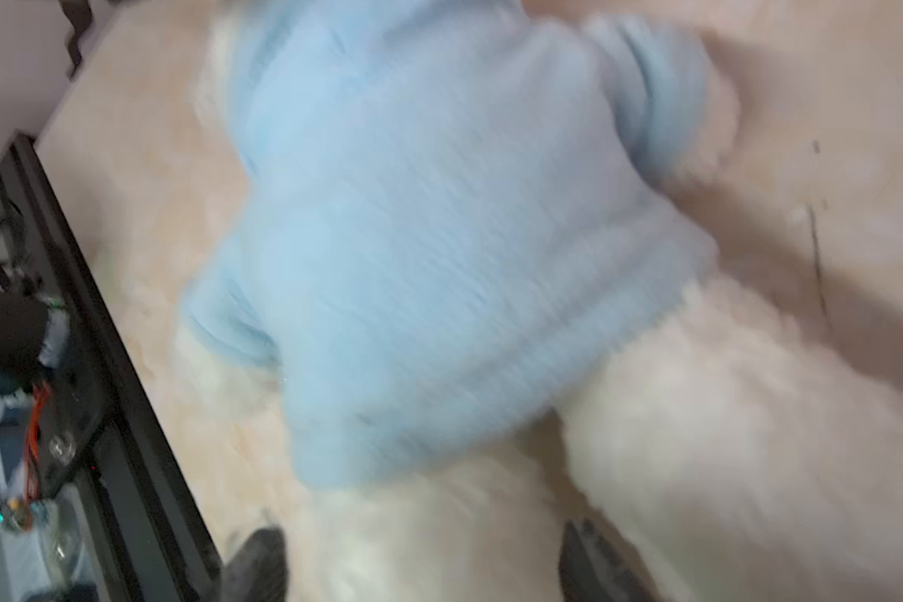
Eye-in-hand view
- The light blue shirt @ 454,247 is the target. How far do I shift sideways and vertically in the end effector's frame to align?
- 0.009 metres to the right, then 0.035 metres up.
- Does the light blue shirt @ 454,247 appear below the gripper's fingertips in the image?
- No.
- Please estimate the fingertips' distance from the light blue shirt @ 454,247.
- ~0.057 metres.
